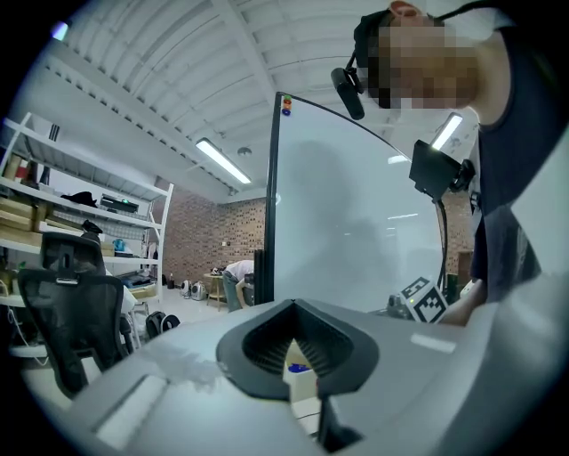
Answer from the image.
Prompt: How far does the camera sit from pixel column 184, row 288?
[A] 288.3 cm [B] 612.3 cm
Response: A

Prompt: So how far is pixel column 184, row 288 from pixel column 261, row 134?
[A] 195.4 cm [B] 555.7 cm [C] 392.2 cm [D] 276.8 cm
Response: C

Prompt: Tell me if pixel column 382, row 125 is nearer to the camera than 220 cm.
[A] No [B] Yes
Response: B

